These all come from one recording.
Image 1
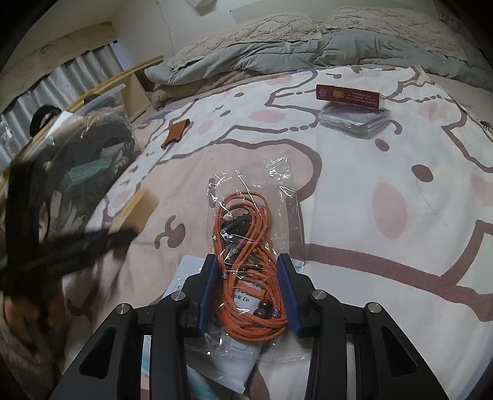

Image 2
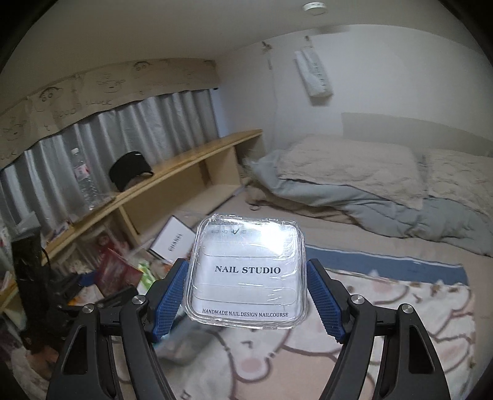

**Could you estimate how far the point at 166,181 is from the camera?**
0.999 m

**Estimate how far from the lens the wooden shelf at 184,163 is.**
0.786 m

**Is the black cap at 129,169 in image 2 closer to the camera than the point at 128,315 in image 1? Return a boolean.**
false

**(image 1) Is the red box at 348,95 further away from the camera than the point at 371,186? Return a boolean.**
true

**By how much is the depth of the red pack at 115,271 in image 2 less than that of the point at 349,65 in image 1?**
0.261 m

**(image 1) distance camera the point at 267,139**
0.217 m

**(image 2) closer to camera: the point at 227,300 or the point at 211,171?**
the point at 227,300

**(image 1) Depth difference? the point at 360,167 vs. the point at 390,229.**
0.043 m

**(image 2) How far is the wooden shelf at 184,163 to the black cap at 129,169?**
0.254 m

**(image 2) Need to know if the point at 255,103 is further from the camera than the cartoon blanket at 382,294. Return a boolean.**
true

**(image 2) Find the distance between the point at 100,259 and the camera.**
0.603 m

